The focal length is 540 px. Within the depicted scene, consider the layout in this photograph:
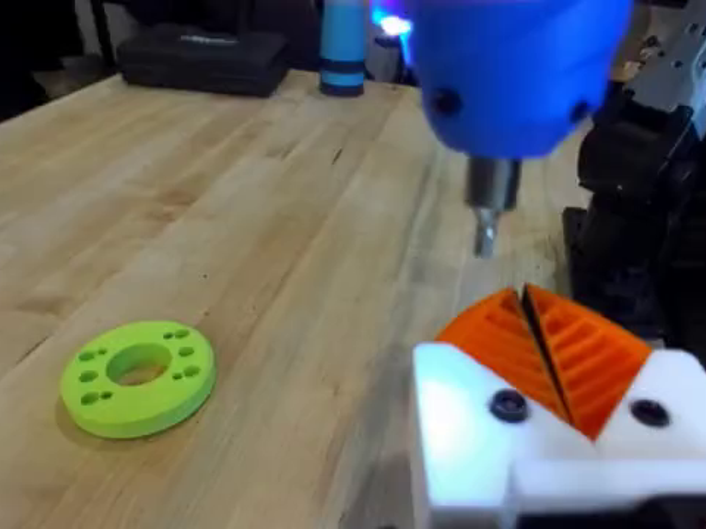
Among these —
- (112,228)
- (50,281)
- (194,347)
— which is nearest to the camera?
(194,347)

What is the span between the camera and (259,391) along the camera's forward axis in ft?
1.178

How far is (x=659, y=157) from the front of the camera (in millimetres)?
380

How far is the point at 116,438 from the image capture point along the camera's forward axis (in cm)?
32.6

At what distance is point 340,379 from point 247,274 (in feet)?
0.477

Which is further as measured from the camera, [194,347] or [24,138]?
[24,138]

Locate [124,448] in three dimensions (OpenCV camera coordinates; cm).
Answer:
(-13.2, 10.7, 32.2)

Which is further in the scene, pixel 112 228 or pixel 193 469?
pixel 112 228

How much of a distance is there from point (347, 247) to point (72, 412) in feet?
0.868

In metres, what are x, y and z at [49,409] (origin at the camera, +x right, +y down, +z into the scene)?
(-0.186, 0.089, 0.344)

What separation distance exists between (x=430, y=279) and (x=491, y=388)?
0.346m

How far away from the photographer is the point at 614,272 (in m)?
0.438

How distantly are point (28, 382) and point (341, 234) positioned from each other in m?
0.278

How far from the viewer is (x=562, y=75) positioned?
0.281 ft

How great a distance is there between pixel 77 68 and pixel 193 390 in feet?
7.505

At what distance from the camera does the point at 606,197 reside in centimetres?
42.6

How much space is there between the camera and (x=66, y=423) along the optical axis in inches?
13.18

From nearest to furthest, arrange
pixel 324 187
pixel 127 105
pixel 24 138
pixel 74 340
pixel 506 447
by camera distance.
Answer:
1. pixel 506 447
2. pixel 74 340
3. pixel 324 187
4. pixel 24 138
5. pixel 127 105

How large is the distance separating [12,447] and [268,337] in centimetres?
16.3

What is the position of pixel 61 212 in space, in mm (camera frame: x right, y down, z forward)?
(-278, -50, 537)

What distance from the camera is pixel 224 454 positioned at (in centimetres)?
31.9

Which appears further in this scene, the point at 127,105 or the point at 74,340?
the point at 127,105

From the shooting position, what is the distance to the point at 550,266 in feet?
1.624
